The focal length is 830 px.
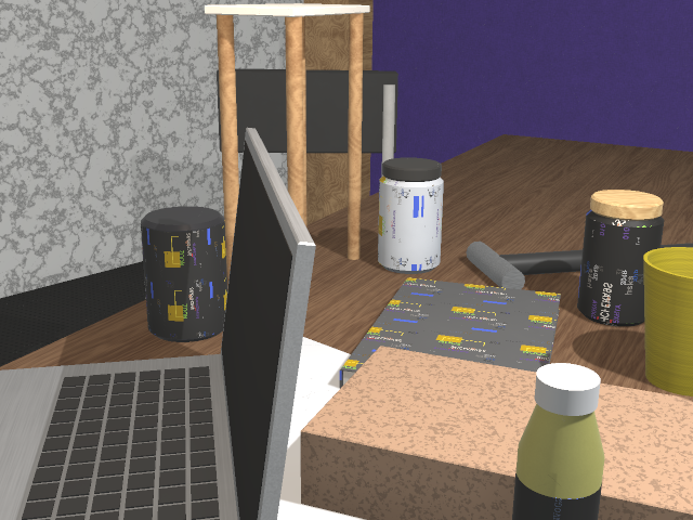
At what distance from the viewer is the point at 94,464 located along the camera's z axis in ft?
1.785

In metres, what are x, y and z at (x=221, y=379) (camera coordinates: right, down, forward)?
(-0.098, 0.094, 0.660)

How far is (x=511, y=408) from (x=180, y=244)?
0.337m

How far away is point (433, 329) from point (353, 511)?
0.869 ft

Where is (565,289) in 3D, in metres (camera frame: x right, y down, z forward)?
(0.240, 0.033, 0.899)

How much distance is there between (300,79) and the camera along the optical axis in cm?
76.7

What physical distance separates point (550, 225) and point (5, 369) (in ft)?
2.428

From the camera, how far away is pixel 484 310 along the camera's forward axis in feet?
2.594

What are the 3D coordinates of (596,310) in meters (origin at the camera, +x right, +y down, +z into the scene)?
(0.243, 0.049, 0.799)

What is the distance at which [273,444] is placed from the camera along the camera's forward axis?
1.270 feet

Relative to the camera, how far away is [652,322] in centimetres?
66.2

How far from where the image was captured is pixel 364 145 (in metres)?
1.993

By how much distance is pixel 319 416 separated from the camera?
521 mm

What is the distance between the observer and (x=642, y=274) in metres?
0.778

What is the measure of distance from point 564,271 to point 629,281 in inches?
6.60

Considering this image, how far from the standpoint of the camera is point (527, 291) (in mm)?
840
